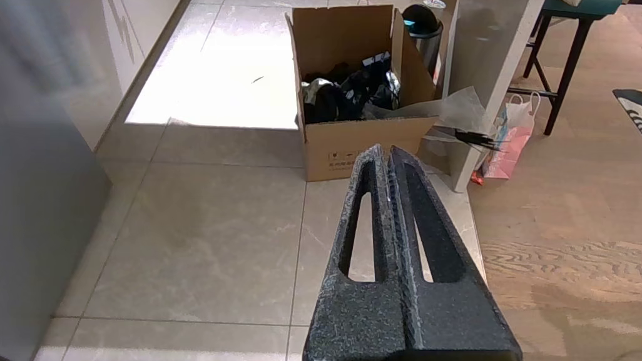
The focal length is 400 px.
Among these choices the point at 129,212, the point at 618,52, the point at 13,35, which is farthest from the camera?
the point at 618,52

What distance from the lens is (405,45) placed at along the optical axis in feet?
4.713

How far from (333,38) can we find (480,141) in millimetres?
759

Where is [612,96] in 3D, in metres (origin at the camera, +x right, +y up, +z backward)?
(1.350, 0.389, -1.755)

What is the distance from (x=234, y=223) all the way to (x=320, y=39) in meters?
0.778

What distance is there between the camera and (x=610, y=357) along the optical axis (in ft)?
3.588

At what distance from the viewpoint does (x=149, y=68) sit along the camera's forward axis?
6.213 ft

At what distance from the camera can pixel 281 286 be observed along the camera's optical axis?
1252 mm

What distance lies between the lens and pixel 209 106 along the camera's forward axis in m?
1.737

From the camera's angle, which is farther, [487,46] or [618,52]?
[618,52]

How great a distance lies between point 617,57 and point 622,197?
950mm

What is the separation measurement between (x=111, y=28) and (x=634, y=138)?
2132mm

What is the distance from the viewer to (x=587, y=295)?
1.200 metres

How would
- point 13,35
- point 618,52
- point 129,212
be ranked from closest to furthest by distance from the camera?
point 13,35 < point 129,212 < point 618,52

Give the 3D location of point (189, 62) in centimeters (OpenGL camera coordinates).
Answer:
(-61.1, 54.9, -191.3)

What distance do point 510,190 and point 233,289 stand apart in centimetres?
102.9

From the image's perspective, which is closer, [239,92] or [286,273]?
[286,273]

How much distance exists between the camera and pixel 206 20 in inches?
83.96

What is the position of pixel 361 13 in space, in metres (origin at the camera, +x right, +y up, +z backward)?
(0.155, 0.635, -1.509)

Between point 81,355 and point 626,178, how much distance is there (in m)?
1.919

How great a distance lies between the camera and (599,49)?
1.979m

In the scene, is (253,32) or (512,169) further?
(253,32)

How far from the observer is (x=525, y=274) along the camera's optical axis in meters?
1.246
